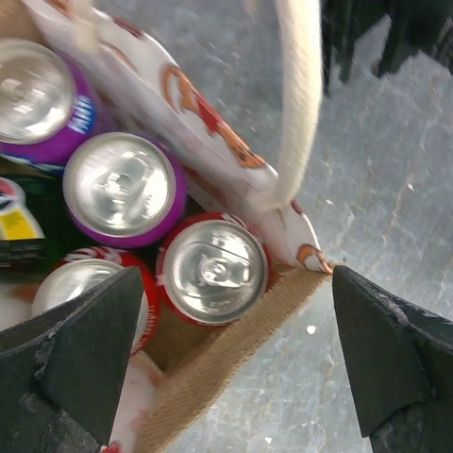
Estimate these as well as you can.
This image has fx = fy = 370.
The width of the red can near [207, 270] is 5.4 centimeters.
